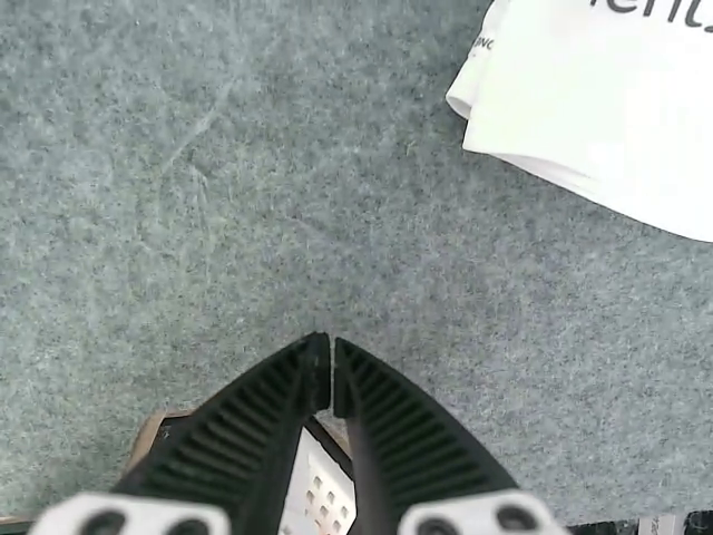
What's the camera's distance to the white fabric shirt at (603, 100)? Give it in m. No need to be exact. 0.18 m.
closer one? the spot at pixel (160, 408) / the spot at pixel (189, 154) The spot at pixel (189, 154).
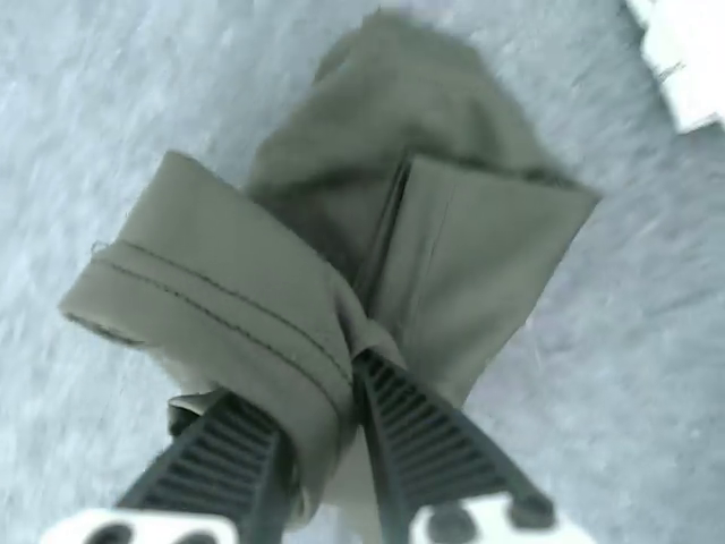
What's the camera's distance to the spot at pixel (401, 332)? Give it in m. No need to be exact. 0.20 m.
closer one? the spot at pixel (672, 362) / the spot at pixel (482, 190) The spot at pixel (482, 190).
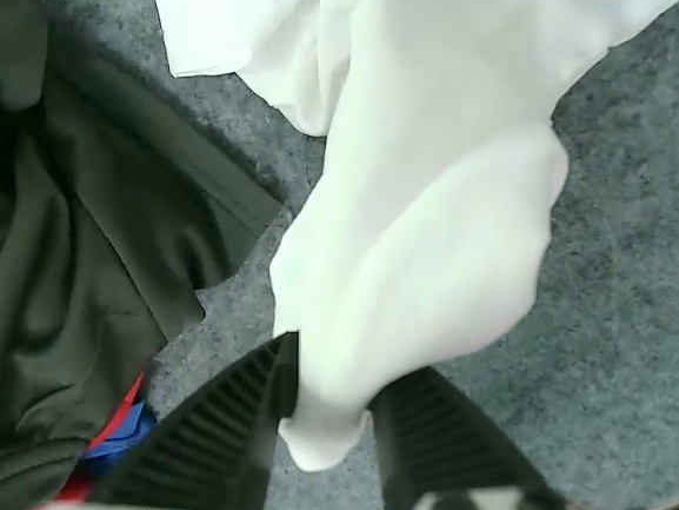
What's the camera's distance to the spot at pixel (248, 372)? Give it in m. No need to be exact. 0.11 m.
closer one? the spot at pixel (178, 361) / the dark olive shirt at (79, 246) The dark olive shirt at (79, 246).
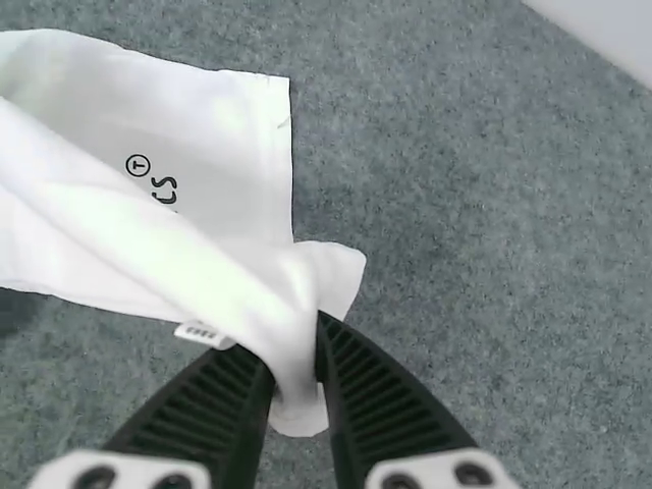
What's the camera's distance to the spot at pixel (15, 42)? Give it in m. No need to be exact. 0.22 m.
closer one? the spot at pixel (68, 55) / the spot at pixel (163, 438) The spot at pixel (163, 438).
